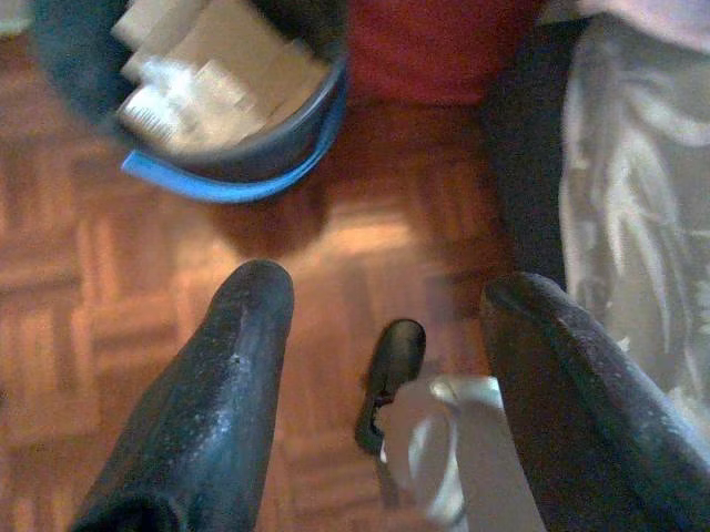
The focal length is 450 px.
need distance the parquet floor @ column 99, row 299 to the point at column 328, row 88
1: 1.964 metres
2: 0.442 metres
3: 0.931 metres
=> 2
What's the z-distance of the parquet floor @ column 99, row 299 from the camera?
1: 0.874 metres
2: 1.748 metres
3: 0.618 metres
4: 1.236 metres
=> 3
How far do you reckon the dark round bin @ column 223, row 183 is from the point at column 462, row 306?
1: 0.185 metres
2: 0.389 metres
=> 2
